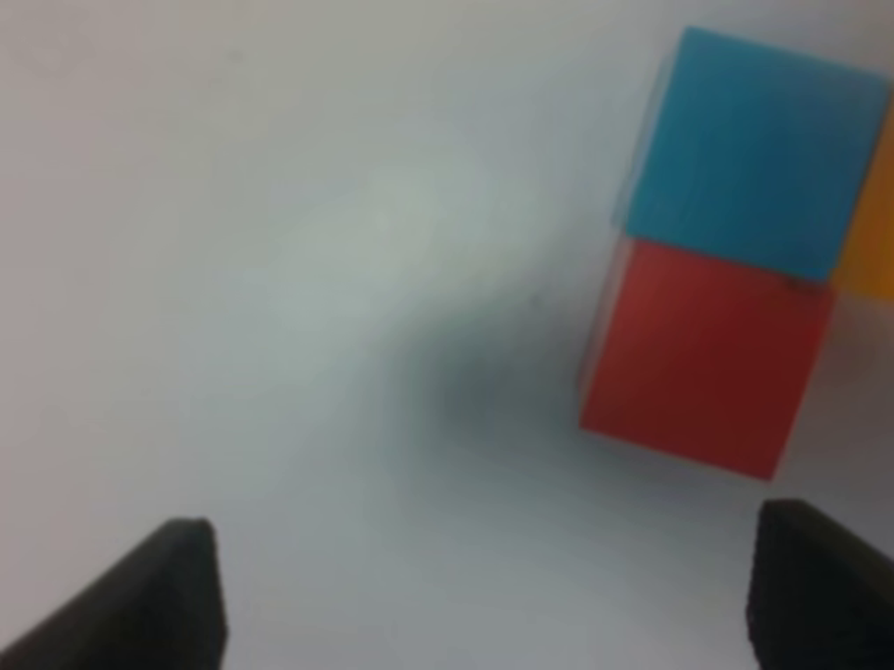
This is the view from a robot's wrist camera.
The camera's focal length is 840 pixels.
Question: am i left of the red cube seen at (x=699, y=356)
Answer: yes

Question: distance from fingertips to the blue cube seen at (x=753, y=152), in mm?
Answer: 97 millimetres

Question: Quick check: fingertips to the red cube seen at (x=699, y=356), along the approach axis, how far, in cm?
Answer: 5.4 centimetres

